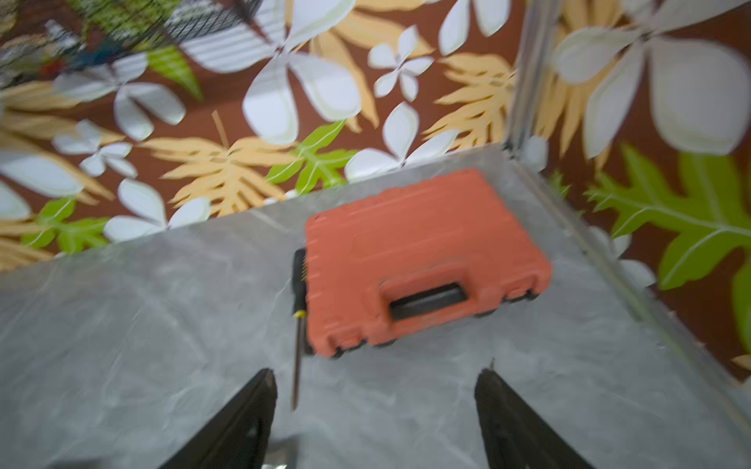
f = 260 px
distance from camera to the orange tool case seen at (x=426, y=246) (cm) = 31.5
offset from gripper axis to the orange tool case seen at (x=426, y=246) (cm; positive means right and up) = +6.0, -6.5
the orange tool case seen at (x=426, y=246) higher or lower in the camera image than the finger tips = higher
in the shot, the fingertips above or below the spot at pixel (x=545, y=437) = above
